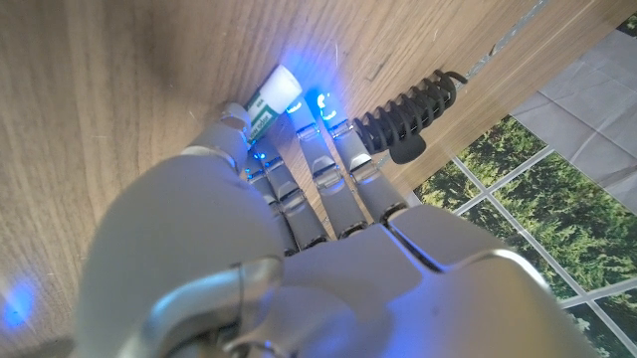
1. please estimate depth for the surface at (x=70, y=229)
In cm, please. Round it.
14 cm.
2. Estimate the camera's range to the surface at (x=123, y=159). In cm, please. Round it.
12 cm.
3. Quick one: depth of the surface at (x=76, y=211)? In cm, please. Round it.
13 cm.
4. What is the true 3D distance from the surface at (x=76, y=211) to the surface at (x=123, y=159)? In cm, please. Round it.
5 cm.
